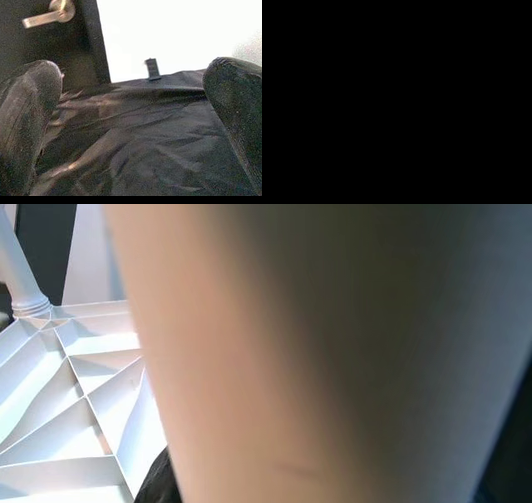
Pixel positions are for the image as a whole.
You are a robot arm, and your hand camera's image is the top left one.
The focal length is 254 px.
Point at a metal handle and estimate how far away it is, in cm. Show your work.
Position in the image: (49, 17)
Edges: (24, 28), (73, 3)
Size in the image = sqrt((73 - 24)^2 + (28 - 3)^2) = 55 px
Physical size: about 13.7 cm
Distance from the camera = focal length * physical size / size in the image = 254 * 13.7 / 55 = 63.3 cm
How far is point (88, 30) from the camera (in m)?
0.605
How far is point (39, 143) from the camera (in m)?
0.080
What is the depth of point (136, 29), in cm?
58.1
